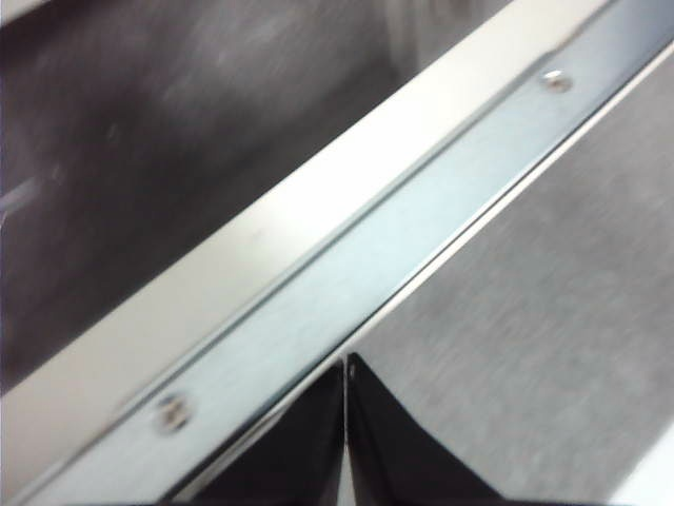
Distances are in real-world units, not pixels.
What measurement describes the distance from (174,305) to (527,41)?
0.13 m

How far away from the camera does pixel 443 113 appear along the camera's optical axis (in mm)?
137

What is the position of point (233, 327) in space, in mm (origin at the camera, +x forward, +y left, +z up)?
(120, 28, -19)

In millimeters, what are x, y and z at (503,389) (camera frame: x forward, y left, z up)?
(202, -67, -57)

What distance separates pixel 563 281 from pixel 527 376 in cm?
4.6

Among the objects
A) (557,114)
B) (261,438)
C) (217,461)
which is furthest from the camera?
(557,114)

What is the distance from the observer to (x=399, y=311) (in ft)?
0.66

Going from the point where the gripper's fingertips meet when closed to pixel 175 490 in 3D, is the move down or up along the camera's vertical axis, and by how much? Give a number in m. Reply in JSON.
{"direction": "down", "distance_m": 0.025}

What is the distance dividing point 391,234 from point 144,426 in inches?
3.01

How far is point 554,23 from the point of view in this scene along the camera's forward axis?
0.469 ft

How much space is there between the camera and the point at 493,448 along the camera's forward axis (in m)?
0.20

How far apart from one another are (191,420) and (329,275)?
4.8 cm

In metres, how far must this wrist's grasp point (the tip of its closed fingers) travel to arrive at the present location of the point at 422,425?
0.09

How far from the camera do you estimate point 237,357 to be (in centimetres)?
11.8

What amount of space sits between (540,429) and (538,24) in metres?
0.16

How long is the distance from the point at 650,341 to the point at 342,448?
0.18 m

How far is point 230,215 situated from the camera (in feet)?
0.72

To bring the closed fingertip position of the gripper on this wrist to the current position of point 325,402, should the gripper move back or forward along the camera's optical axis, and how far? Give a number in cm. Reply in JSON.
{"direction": "back", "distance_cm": 3.0}

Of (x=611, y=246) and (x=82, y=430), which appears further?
(x=611, y=246)

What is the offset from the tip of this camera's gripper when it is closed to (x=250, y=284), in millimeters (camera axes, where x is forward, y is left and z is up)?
(2, 26, 22)

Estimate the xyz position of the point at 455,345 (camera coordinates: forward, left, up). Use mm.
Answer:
(202, -47, -39)

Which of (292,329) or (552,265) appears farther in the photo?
(552,265)

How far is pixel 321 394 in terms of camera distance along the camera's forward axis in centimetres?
9.6

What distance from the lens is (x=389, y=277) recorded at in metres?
0.12

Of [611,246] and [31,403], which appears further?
[611,246]

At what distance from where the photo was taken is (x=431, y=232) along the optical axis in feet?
0.41

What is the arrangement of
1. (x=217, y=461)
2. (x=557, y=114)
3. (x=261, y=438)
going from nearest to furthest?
(x=261, y=438) < (x=217, y=461) < (x=557, y=114)
